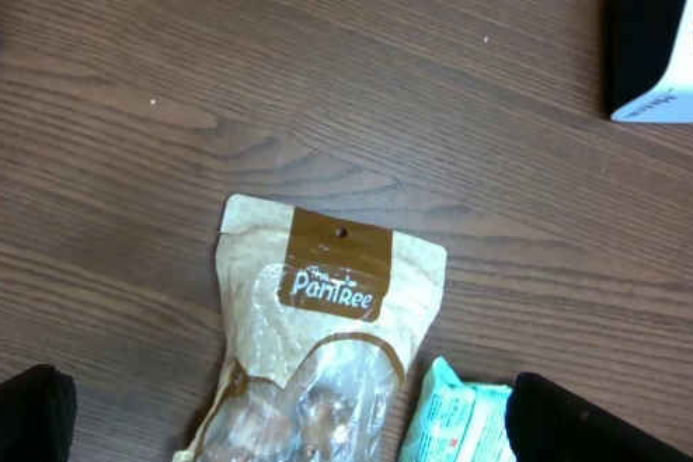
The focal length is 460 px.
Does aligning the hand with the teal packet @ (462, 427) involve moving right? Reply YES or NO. YES
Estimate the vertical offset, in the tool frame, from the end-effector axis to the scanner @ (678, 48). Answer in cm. You'd move 5.2cm up.
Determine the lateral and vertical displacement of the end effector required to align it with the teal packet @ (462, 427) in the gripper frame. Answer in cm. It's 11.2cm to the right and 16.6cm down.
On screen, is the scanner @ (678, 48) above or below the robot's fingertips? In the image, the scanner @ (678, 48) is above the robot's fingertips.
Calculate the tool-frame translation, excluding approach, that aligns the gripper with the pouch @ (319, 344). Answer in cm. Move 2.1cm to the right and 11.5cm down.
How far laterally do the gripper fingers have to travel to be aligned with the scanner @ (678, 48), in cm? I'd say 23.7cm to the right.
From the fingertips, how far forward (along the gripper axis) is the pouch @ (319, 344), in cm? 15.2cm.
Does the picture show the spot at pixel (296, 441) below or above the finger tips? In the picture, the spot at pixel (296, 441) is below the finger tips.
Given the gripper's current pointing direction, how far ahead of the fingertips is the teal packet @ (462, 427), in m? Estimated 0.133m.
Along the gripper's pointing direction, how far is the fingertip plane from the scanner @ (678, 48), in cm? The scanner @ (678, 48) is 22.3cm ahead.
